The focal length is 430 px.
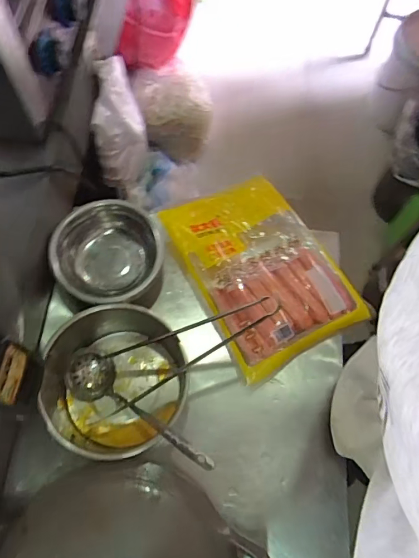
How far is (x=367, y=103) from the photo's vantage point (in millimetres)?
1640

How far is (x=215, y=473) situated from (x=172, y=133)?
3.947 ft

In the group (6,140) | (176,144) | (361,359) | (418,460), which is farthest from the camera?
(176,144)

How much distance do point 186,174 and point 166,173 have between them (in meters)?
0.075

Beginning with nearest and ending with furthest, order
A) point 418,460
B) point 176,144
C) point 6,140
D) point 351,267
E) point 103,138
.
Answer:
point 418,460, point 6,140, point 103,138, point 176,144, point 351,267

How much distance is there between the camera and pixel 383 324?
1.043 ft

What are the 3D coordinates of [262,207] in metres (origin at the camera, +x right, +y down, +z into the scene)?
(0.087, -0.118, 0.721)

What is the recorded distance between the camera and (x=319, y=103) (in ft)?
5.796

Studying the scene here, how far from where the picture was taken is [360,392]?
560 mm

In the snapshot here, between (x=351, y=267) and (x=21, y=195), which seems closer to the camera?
(x=21, y=195)

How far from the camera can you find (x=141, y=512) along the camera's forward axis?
52.5 centimetres

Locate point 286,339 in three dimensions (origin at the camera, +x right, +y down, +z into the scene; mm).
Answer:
(115, 91, 647)

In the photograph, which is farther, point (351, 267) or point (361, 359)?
point (351, 267)

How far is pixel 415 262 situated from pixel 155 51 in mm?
1430

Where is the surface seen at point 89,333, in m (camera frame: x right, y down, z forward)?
(-0.182, 0.082, 0.659)

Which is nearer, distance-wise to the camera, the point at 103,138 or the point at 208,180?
the point at 103,138

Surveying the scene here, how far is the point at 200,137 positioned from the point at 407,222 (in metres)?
0.758

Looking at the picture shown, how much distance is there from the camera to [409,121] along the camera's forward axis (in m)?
1.333

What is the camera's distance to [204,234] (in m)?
0.685

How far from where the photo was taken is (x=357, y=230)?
1.703m

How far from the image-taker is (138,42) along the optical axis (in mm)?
1463

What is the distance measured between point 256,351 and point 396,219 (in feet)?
3.225

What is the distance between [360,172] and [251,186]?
1118 millimetres
